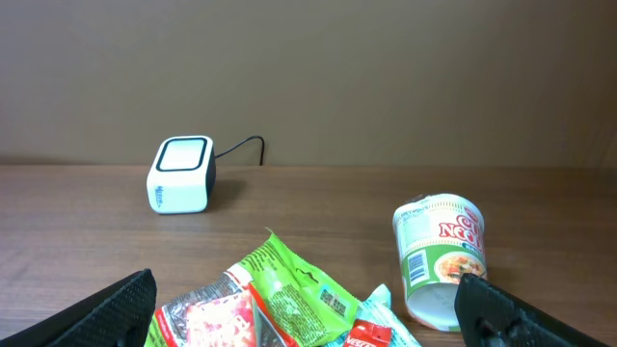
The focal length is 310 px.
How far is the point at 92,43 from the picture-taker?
0.561 meters

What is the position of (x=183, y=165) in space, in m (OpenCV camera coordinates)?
(-0.189, -0.011, 0.484)

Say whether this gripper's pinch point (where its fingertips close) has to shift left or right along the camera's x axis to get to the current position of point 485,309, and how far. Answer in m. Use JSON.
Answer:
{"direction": "right", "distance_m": 0.046}

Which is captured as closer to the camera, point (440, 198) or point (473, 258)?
point (473, 258)

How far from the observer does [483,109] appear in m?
0.561

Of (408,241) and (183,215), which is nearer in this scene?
(408,241)

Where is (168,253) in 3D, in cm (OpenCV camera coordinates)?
(-17.6, 10.3, 39.9)

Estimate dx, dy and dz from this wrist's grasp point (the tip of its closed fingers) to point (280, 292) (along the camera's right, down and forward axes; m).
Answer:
(-0.023, 0.075, 0.192)

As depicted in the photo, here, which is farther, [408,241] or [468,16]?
[468,16]

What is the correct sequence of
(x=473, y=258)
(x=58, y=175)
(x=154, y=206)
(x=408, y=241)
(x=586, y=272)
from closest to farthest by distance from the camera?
(x=473, y=258), (x=408, y=241), (x=586, y=272), (x=154, y=206), (x=58, y=175)

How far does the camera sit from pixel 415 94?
0.559 metres

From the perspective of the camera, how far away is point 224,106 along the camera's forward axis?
596 millimetres

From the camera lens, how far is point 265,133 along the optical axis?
0.615 metres

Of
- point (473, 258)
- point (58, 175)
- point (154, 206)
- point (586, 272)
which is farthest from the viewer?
point (58, 175)

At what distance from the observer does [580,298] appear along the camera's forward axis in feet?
1.048

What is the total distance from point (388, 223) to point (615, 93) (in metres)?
0.469

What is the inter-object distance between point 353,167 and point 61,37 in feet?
1.935

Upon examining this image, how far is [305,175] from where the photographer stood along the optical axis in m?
0.593

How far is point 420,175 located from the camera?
58.2 centimetres

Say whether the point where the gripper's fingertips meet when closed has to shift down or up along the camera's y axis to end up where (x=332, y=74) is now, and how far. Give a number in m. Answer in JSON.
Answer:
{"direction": "up", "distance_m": 0.209}

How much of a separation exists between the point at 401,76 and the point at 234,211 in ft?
1.200

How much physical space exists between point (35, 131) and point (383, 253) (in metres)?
0.742

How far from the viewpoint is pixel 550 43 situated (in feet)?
1.656

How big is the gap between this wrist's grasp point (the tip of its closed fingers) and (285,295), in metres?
0.204

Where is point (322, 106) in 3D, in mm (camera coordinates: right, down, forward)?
(31, -123, 582)

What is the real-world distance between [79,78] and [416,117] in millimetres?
644

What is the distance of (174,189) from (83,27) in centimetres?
35.4
